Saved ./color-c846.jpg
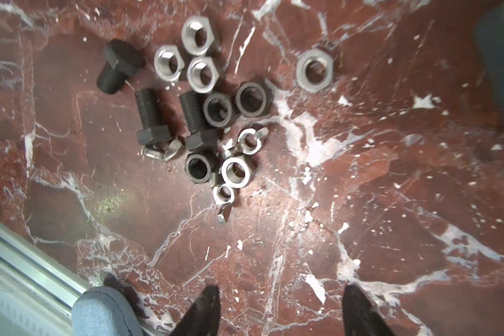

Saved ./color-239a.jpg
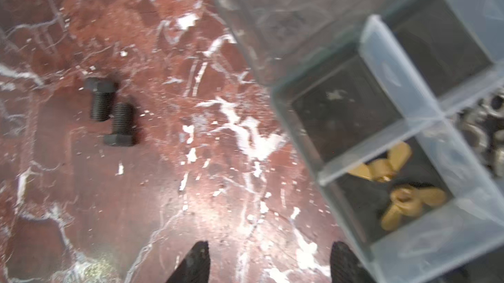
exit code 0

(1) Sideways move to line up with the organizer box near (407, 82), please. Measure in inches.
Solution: 3.2 inches to the right, roughly.
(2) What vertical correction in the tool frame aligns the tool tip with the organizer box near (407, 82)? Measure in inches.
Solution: 1.8 inches up.
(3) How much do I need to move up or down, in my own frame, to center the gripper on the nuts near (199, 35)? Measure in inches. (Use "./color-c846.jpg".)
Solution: It's 3.3 inches up.
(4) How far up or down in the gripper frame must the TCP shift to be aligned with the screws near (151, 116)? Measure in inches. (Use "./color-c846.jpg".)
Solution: The screws near (151, 116) is 1.1 inches up.
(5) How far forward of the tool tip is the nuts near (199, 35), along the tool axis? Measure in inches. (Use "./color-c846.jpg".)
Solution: 5.6 inches in the pointing direction.
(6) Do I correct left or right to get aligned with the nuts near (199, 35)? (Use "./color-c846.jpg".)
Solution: The nuts near (199, 35)? left.
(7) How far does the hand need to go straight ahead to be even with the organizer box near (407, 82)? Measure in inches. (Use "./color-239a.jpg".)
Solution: About 2.6 inches, forward only.
